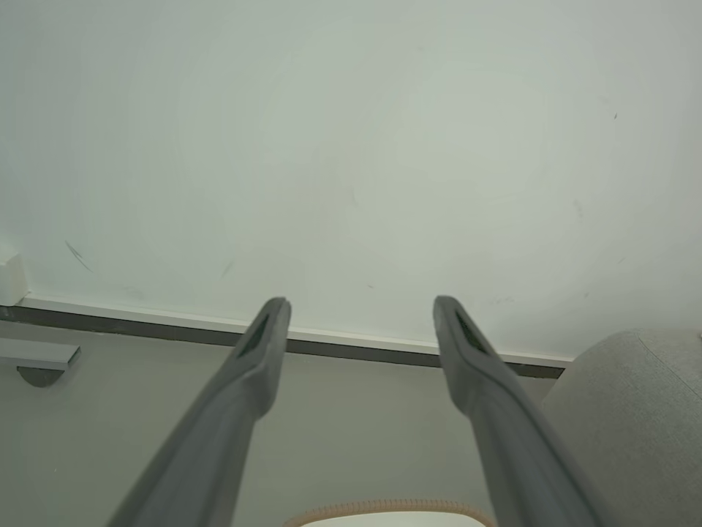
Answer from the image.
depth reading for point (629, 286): 76 centimeters
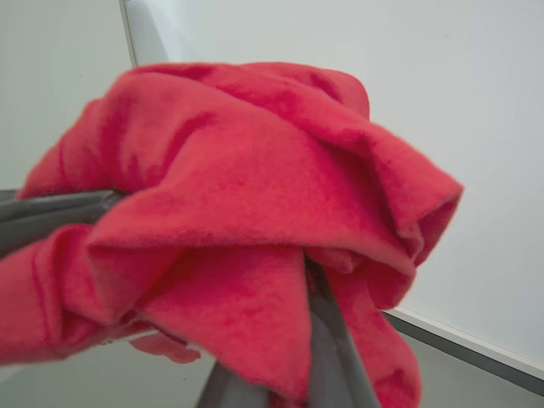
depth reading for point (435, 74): 48 centimeters
